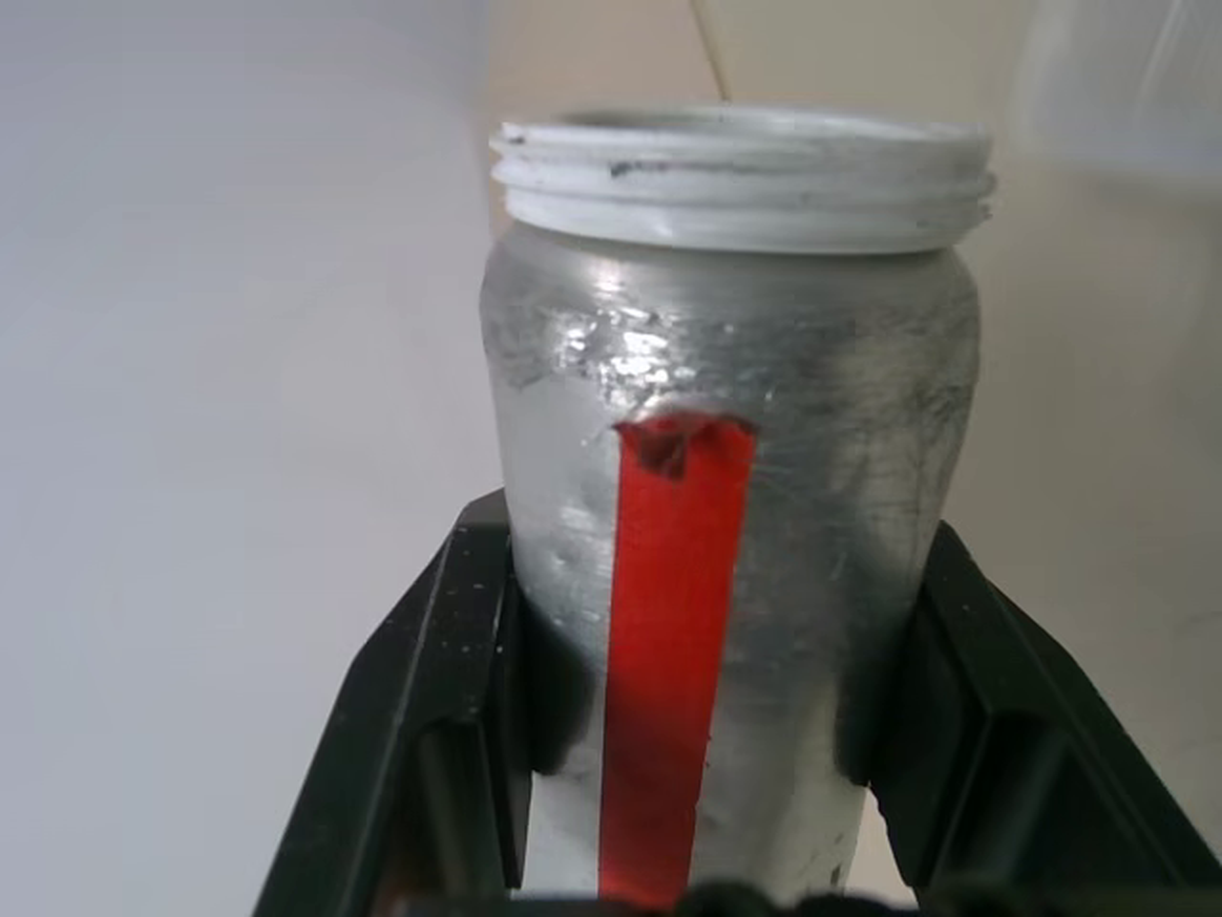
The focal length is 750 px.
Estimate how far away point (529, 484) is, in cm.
6.4
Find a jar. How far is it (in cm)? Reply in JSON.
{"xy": [736, 478], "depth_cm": 5.7}
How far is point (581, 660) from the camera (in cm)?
6.8
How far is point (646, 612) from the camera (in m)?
0.061
